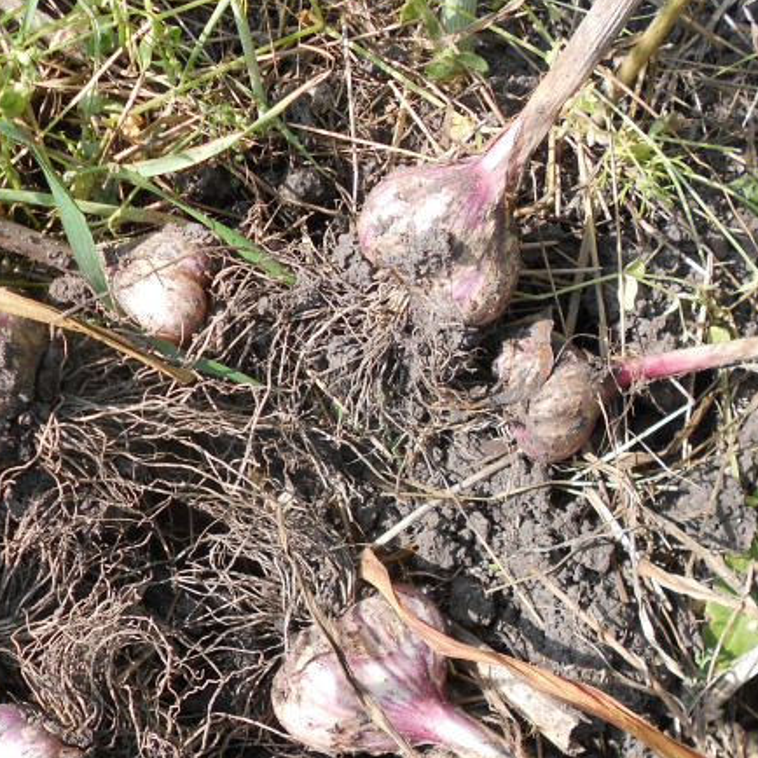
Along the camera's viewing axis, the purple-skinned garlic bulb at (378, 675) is 29.4 centimetres out.
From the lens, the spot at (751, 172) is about 31.8 centimetres away.
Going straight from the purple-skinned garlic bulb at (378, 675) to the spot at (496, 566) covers 4.8 centimetres.
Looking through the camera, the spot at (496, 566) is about 31.0 centimetres away.
